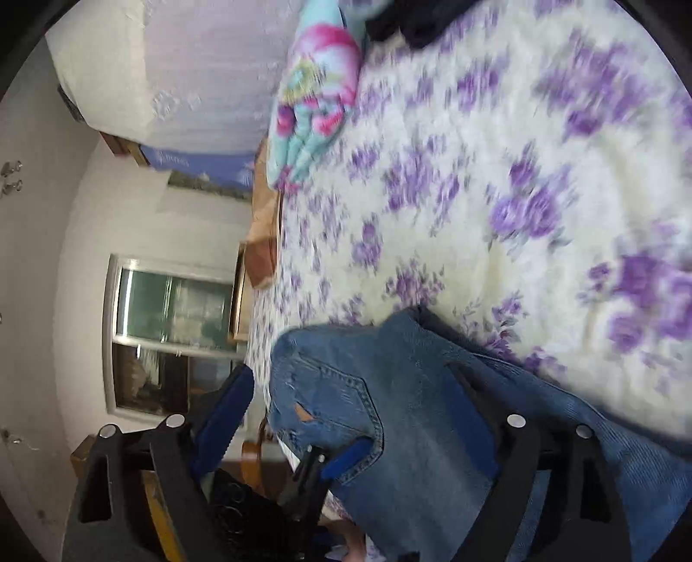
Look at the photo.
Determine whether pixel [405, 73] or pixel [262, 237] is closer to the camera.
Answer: pixel [405, 73]
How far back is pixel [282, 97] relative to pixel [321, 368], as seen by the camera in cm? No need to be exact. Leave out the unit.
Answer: 9
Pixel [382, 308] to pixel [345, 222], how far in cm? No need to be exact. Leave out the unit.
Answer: 12
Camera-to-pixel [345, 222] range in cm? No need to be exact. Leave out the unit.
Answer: 29
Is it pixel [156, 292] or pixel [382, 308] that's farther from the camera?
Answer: pixel [156, 292]
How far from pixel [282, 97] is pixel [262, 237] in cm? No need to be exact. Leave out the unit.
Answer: 45
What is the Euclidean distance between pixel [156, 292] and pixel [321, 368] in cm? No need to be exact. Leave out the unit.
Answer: 184
